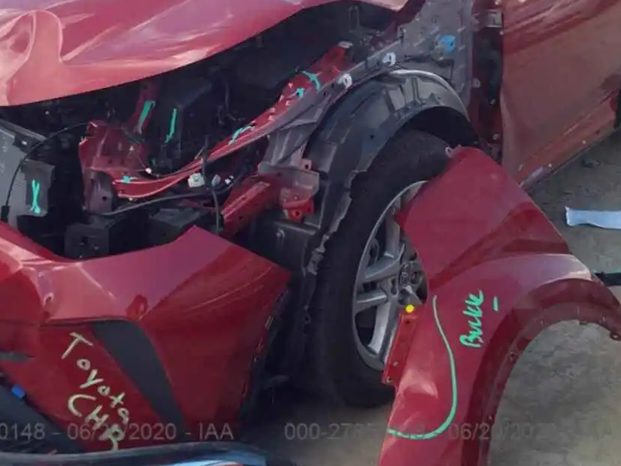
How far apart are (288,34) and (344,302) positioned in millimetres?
778

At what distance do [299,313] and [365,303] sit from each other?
0.34 meters

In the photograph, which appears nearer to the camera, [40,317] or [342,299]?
[40,317]

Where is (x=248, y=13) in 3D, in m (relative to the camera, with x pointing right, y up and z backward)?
(-0.16, 0.55, -2.77)

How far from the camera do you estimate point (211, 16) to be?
2744 mm

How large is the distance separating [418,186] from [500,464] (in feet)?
2.61

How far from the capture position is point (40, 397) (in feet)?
8.27

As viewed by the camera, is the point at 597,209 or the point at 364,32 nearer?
the point at 364,32

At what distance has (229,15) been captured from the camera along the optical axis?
2.75 meters

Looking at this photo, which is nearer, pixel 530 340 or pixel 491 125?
pixel 530 340

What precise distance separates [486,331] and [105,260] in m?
0.96

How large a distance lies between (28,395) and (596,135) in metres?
2.80

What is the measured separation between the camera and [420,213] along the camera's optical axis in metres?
2.99

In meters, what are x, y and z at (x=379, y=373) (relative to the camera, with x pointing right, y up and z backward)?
(0.19, -0.40, -3.19)

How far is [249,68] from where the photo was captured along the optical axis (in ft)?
9.82

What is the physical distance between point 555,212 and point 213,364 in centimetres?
253

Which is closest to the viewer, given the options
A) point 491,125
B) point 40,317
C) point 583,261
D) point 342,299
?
point 40,317

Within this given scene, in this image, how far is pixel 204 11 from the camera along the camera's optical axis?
275cm

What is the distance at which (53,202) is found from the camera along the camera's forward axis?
272 centimetres

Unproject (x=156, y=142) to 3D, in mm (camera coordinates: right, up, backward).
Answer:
(-393, 232, -2824)

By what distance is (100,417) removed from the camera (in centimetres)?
257

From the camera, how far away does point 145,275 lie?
2.50m

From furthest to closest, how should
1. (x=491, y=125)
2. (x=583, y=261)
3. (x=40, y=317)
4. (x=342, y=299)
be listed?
(x=583, y=261) → (x=491, y=125) → (x=342, y=299) → (x=40, y=317)
